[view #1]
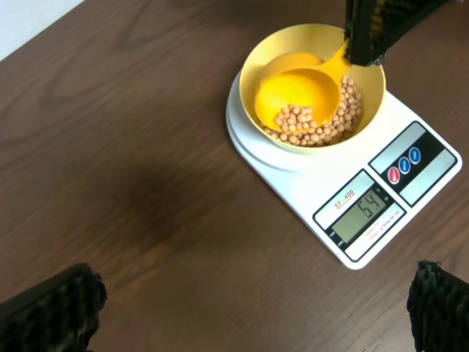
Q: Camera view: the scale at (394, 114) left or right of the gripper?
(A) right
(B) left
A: A
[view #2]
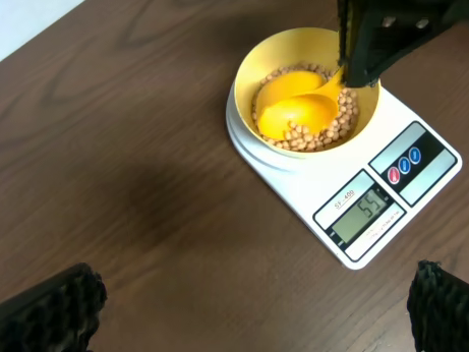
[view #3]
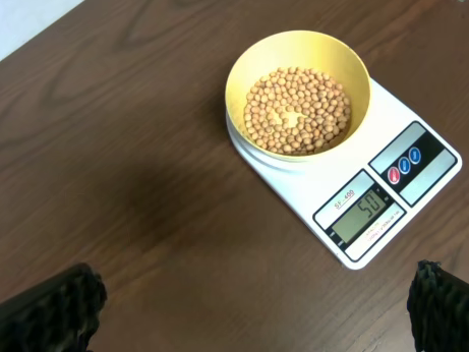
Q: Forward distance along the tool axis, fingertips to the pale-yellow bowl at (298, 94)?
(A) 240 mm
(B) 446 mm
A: A
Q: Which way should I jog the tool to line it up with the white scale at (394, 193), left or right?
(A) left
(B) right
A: B
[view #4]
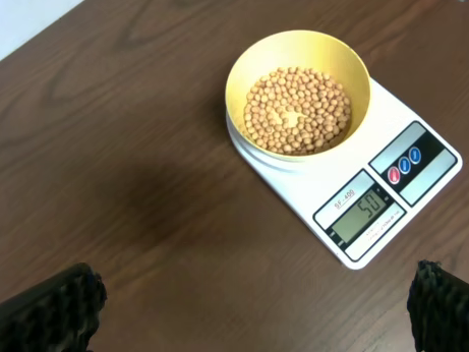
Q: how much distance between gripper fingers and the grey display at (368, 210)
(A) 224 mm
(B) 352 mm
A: A
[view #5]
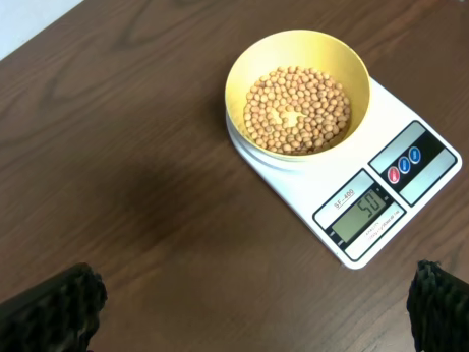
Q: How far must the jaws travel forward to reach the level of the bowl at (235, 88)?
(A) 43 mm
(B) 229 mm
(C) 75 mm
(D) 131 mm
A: B
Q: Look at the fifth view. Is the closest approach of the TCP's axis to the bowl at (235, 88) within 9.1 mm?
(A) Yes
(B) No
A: B
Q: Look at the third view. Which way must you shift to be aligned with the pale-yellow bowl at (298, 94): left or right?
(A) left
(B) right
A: B
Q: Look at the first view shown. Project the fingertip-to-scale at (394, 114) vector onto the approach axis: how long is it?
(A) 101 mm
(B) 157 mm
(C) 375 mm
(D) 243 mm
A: D
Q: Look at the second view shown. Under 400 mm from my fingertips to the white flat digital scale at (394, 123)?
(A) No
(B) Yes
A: B
